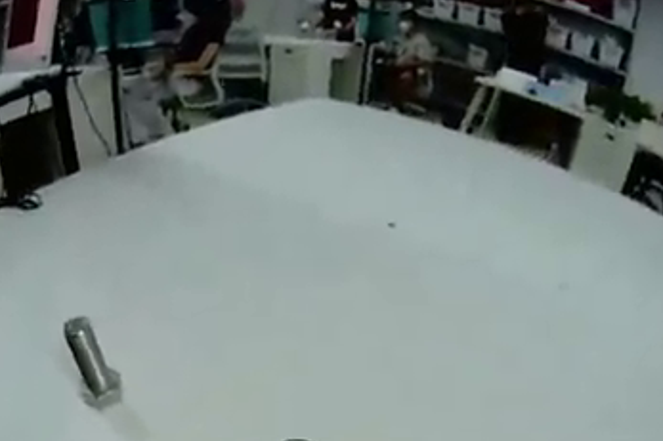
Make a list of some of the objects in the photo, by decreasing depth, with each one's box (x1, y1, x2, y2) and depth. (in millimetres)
1. office chair: [172, 29, 267, 132]; 3494 mm
2. white desk: [264, 34, 365, 105]; 3398 mm
3. metal bolt: [63, 317, 120, 407]; 257 mm

